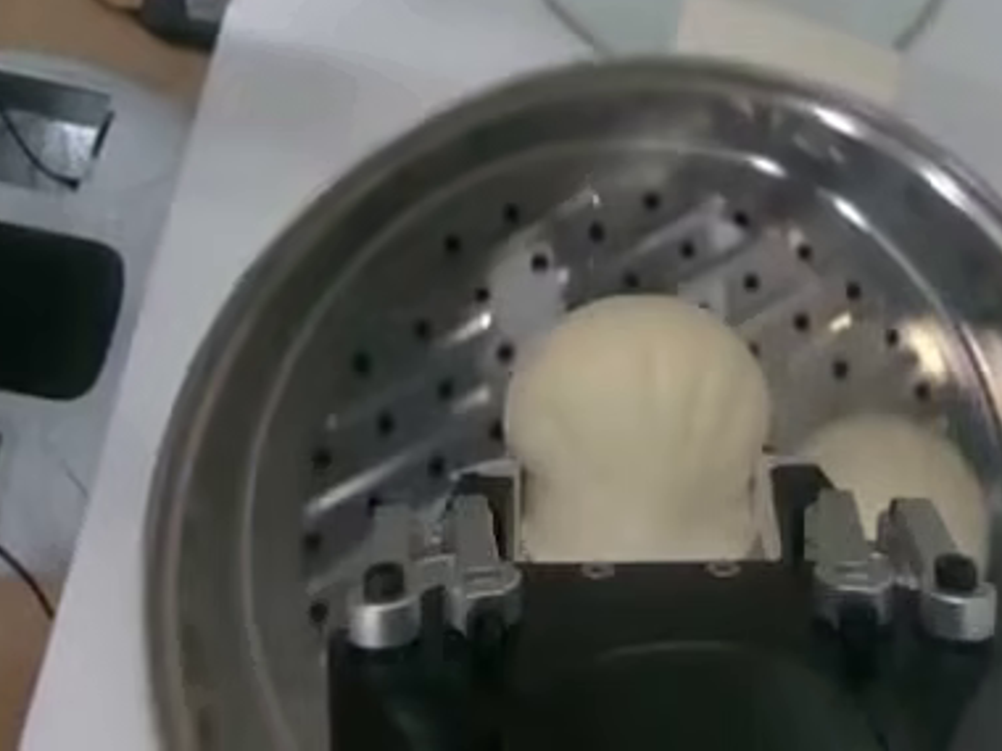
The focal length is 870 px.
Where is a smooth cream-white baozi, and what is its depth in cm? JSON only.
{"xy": [636, 399], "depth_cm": 22.3}
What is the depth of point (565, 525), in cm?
21.9
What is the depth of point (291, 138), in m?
0.480
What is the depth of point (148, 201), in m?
0.946
